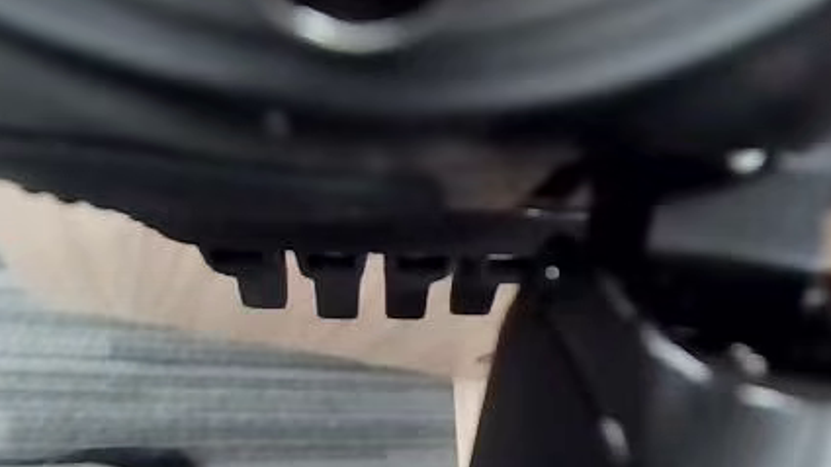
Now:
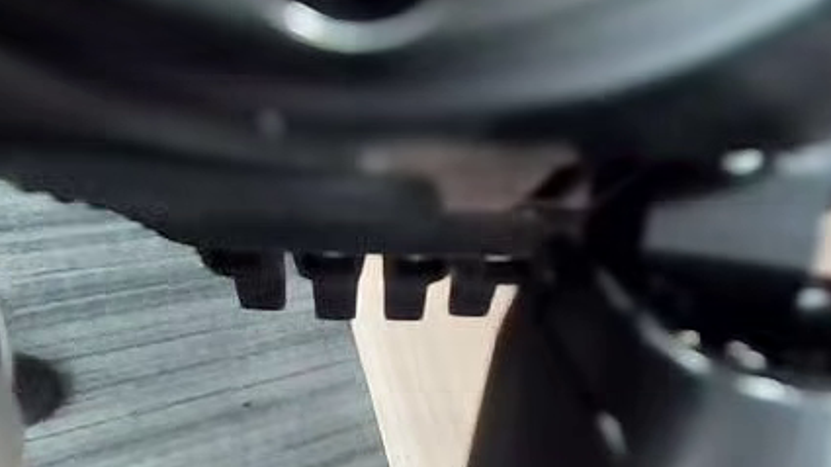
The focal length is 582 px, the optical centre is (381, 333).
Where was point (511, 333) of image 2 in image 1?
on the gripper
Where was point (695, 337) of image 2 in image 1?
on the gripper
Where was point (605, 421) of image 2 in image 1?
on the gripper
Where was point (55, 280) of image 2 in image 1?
[190, 431]
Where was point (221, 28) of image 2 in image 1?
on the gripper
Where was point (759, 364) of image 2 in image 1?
on the gripper
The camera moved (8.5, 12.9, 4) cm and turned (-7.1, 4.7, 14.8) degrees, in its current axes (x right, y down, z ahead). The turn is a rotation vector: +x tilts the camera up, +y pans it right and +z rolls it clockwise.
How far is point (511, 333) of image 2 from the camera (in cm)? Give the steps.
Match in image 1: it moves with the camera, so can't triangulate
Estimated depth ≈ 6.5 cm
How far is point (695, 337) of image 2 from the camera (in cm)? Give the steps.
Match in image 1: it moves with the camera, so can't triangulate
Estimated depth ≈ 5.5 cm
